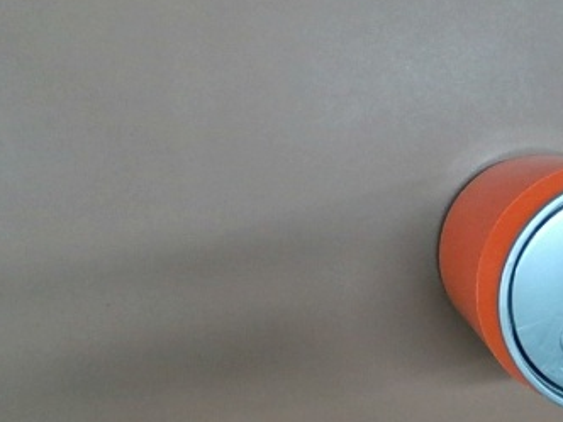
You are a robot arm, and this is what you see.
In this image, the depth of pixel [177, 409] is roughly 66.6 cm.
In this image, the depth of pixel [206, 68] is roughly 62.6 cm.
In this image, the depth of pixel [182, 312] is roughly 65.4 cm.
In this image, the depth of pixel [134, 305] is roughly 65.8 cm.
